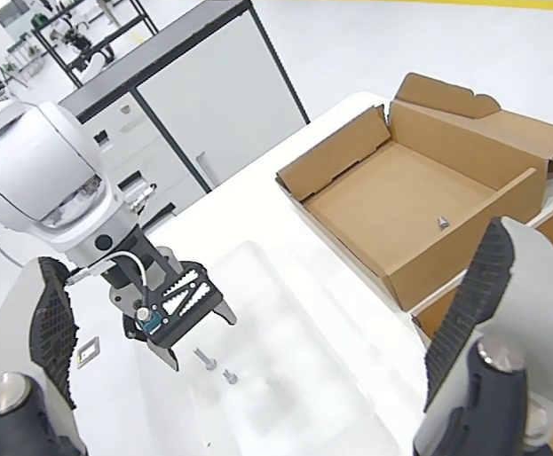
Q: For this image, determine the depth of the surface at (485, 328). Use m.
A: Approx. 0.081 meters.
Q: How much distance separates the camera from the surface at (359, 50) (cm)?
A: Approx. 281.2 centimeters.
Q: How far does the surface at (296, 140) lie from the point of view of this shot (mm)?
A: Approx. 902 millimeters.
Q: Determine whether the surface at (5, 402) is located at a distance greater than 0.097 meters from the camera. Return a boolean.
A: False
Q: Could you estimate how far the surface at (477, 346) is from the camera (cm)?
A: Approx. 7.7 centimeters.
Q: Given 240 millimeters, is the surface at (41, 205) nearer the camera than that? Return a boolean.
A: False
